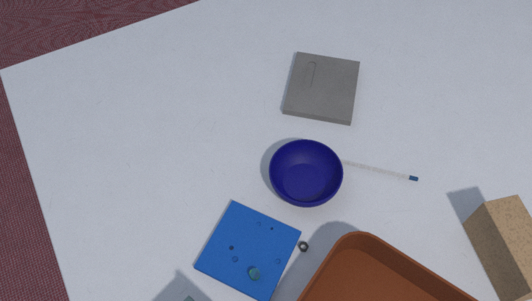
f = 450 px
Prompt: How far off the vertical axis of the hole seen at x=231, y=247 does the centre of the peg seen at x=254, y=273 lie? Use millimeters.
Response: 52 millimetres

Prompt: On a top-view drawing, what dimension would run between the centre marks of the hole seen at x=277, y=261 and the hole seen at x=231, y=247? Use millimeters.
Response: 68 millimetres

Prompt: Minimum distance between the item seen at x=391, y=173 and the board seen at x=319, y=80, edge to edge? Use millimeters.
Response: 71 millimetres

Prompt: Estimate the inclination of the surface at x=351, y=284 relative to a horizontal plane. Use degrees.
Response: 0 degrees

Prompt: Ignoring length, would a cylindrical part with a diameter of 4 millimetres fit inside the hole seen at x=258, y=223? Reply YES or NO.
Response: YES

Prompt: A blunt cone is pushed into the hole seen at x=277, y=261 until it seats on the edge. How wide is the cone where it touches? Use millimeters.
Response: 8 millimetres

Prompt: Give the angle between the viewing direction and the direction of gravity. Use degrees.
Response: 32 degrees

